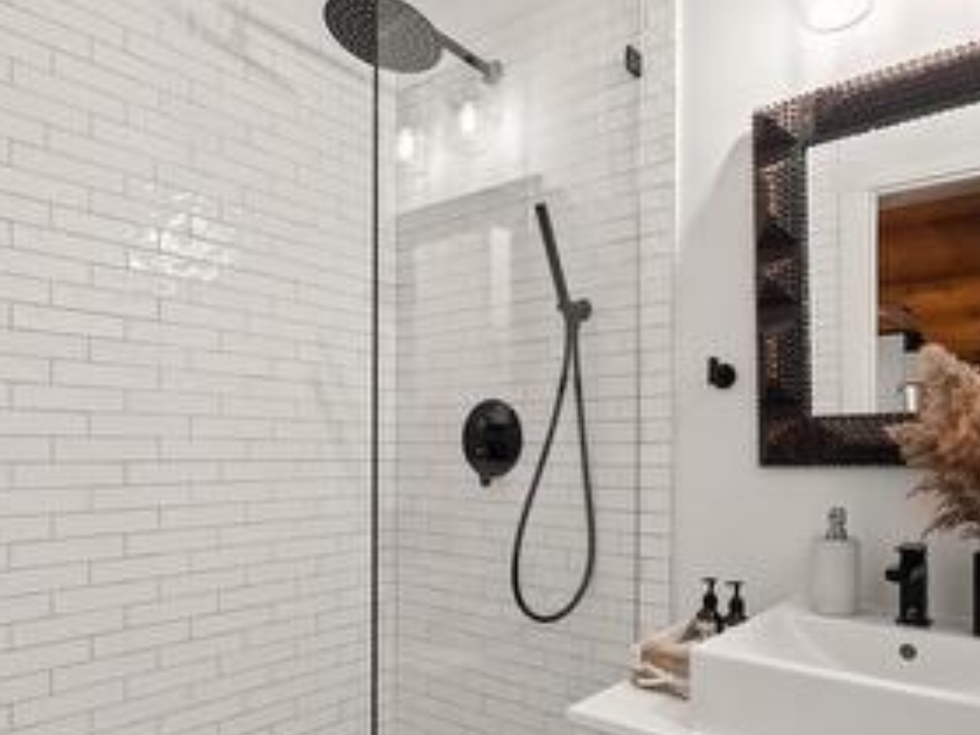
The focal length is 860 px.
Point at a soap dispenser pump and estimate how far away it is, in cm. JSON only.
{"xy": [838, 568], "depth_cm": 127.8}
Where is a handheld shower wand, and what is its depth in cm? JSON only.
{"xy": [565, 383], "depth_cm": 153.1}
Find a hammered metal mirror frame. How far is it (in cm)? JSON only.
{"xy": [929, 92], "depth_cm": 126.5}
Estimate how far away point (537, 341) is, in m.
1.492
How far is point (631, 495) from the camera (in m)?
1.595
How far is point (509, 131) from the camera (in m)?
1.444
